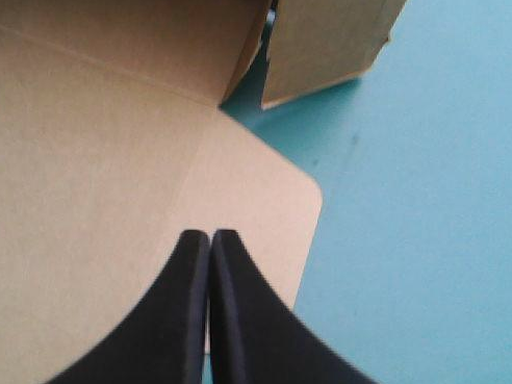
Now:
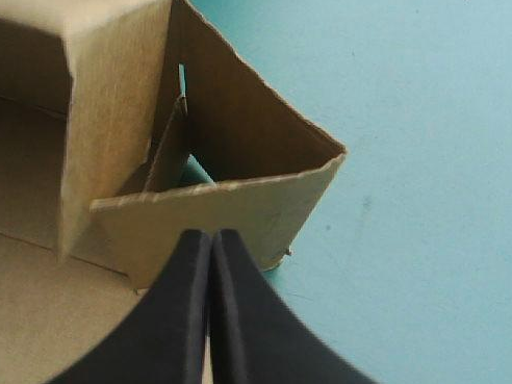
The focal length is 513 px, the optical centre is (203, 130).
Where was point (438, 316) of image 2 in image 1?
[411, 252]
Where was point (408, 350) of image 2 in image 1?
[381, 280]
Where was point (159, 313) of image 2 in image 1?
on the gripper
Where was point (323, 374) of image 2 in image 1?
on the gripper
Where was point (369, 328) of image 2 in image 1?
[347, 261]
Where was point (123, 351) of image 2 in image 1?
on the gripper
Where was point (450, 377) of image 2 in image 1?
[417, 305]
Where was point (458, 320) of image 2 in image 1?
[429, 255]
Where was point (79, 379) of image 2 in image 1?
on the gripper
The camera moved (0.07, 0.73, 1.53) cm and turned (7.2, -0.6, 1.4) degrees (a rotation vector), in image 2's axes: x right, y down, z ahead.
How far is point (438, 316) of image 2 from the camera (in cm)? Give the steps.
Same point in image 1: (411, 252)
Lens distortion: small
Corrected for the turn = (411, 252) rotated by (-7.2, 0.6, -1.4) degrees = (429, 318)
Shift in x = 429 - 438 = -9 px, too small to triangulate
Estimated depth ~ 33.8 cm
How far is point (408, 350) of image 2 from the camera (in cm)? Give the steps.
Same point in image 1: (381, 280)
Lens distortion: small
Corrected for the turn = (381, 280) rotated by (-7.2, 0.6, -1.4) degrees = (400, 349)
Shift in x = 400 - 408 = -8 px, too small to triangulate
Estimated depth ~ 32.6 cm
